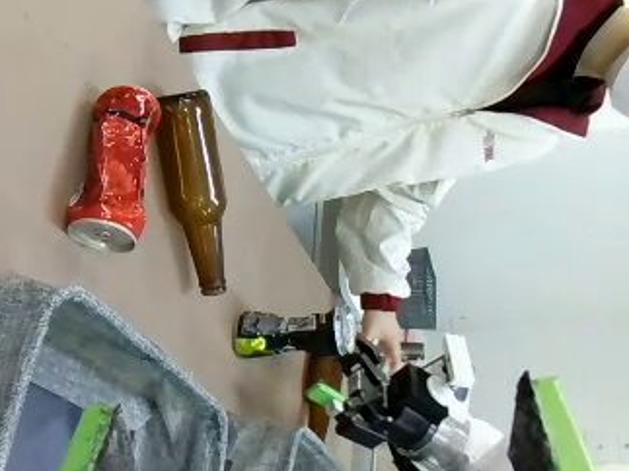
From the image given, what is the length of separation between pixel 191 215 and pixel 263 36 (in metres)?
0.306

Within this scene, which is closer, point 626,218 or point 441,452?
point 441,452

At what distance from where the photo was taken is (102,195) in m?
0.480

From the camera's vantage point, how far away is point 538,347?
3719 millimetres

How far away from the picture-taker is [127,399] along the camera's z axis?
0.519m

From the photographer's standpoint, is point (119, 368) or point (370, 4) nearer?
point (119, 368)

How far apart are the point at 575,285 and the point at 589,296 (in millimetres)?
166

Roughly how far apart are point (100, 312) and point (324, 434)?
0.768m

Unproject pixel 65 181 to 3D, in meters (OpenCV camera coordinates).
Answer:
(-0.181, -0.039, 0.492)

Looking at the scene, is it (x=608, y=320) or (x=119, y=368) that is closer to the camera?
(x=119, y=368)

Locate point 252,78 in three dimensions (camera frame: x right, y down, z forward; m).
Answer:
(-0.076, -0.197, 0.872)

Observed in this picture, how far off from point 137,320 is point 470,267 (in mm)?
2956

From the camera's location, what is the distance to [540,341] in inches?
146.64

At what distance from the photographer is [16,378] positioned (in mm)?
306

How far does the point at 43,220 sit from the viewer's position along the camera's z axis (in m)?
0.463

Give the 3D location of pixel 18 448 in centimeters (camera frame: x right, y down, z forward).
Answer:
(-18.5, 13.8, 40.8)

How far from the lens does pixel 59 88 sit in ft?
1.602

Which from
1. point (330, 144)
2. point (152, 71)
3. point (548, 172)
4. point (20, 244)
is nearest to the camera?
point (20, 244)

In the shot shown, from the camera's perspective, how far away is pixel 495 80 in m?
0.878

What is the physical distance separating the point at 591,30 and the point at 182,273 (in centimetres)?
62.9

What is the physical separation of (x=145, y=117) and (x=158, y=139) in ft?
0.363

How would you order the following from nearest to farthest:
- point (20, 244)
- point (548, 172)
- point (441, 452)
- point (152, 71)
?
point (20, 244) < point (152, 71) < point (441, 452) < point (548, 172)

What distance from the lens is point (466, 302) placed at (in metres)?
3.688
